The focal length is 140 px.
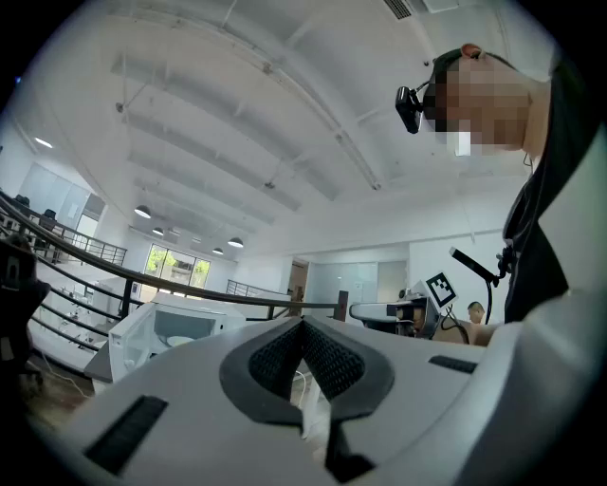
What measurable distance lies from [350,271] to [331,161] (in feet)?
12.323

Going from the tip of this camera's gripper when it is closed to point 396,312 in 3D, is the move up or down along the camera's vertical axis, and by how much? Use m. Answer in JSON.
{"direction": "down", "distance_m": 0.054}

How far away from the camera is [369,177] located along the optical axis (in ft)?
8.623

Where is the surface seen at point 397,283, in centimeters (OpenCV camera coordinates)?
(285.6, 117.4, 379.0)

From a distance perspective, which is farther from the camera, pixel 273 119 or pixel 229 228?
pixel 229 228

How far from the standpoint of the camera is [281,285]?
192.94 inches

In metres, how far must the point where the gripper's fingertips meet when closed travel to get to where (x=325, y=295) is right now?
5.694

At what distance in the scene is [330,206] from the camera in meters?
3.947

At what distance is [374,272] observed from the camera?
4.441m

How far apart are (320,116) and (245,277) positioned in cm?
664.2

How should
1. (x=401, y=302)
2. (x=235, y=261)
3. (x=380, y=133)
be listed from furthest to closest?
(x=235, y=261) → (x=380, y=133) → (x=401, y=302)

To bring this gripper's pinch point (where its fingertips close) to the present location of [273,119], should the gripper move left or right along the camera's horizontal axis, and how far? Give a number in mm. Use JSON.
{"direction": "left", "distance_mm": 518}

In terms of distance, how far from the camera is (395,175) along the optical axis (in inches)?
100.25

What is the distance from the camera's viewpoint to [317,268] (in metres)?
6.080

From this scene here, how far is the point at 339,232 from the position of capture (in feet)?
11.555

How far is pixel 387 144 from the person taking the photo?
6.521 ft

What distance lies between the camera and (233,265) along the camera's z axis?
7.106m

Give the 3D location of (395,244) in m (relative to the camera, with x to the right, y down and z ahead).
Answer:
(1.835, 0.002, 2.547)

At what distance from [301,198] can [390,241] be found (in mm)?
2868

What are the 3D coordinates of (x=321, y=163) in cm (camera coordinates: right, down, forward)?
(41.7, -175.2, 287.0)

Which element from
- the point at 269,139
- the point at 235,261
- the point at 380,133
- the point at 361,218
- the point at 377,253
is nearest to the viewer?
the point at 380,133

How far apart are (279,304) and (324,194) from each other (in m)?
2.906

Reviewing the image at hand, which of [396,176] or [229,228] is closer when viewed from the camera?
[396,176]

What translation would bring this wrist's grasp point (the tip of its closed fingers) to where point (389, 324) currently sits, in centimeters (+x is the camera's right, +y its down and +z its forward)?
(13.5, 7.8, 8.9)

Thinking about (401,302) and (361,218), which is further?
(361,218)

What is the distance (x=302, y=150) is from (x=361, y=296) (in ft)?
14.928

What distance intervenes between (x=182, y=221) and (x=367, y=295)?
821.3 centimetres
